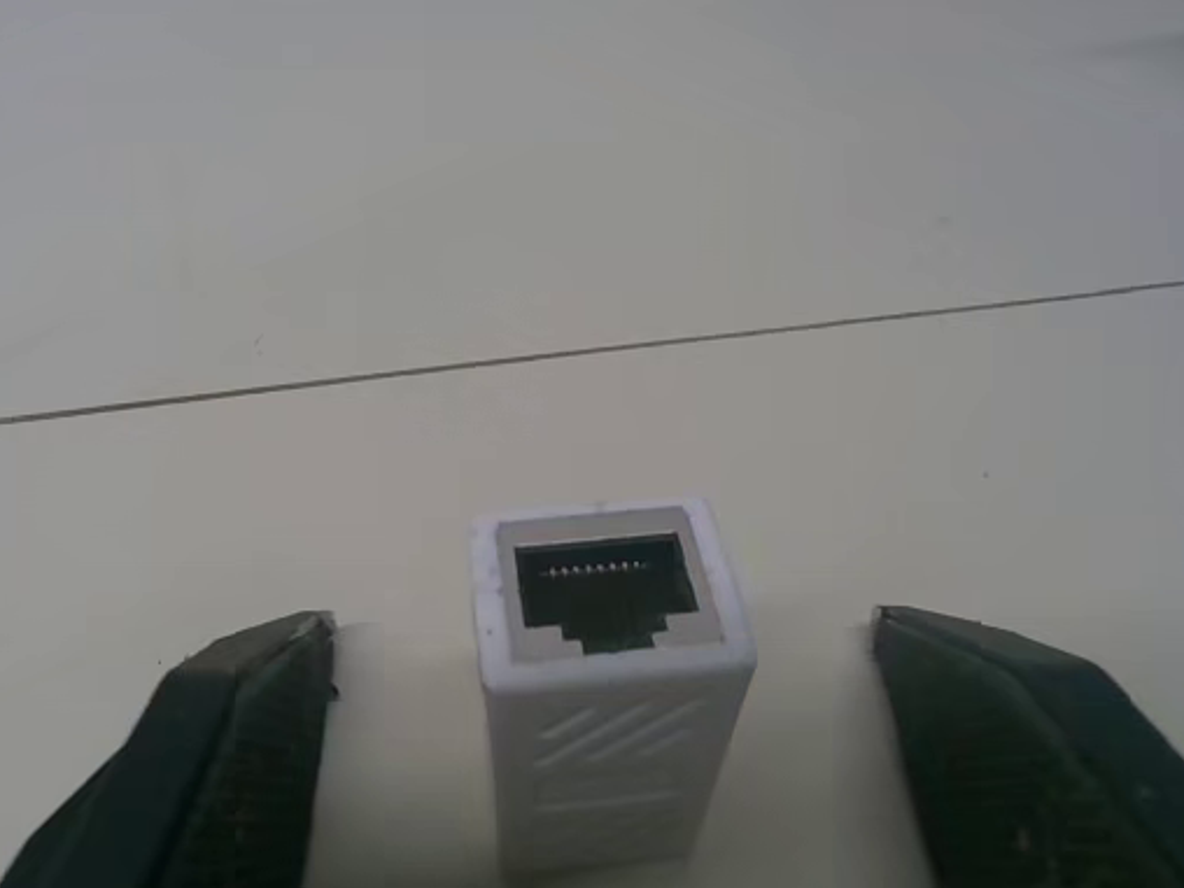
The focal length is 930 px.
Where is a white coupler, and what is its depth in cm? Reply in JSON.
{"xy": [609, 684], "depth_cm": 7.5}
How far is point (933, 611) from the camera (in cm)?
11.2
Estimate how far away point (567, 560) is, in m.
0.084
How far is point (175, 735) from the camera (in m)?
0.067
